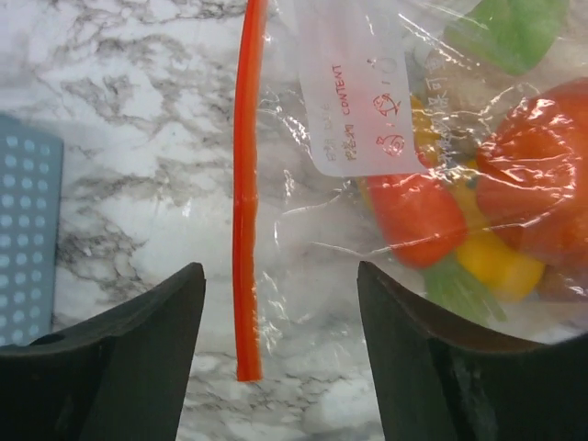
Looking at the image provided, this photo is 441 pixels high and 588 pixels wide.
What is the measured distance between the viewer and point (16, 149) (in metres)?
0.27

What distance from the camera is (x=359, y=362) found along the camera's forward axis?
0.28m

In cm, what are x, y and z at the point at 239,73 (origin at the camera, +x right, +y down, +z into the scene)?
(-3.1, -8.1, 19.7)

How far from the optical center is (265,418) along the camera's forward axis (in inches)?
11.47

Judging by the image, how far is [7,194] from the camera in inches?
10.35

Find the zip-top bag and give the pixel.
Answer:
(349, 111)

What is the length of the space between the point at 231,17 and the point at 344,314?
0.865 feet

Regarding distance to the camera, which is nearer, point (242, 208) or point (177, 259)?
point (242, 208)

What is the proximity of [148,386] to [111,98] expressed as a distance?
0.30 metres

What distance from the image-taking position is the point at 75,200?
31.9cm

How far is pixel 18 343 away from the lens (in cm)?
27.5

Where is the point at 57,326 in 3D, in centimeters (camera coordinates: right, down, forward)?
(-21.3, 9.3, 31.8)

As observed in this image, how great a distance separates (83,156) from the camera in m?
0.32

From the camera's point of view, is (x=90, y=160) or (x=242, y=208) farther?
(x=90, y=160)

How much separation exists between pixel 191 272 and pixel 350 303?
0.18m

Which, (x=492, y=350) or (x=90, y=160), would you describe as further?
(x=90, y=160)

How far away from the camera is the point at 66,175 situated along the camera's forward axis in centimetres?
32.0

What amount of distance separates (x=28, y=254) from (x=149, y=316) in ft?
0.86
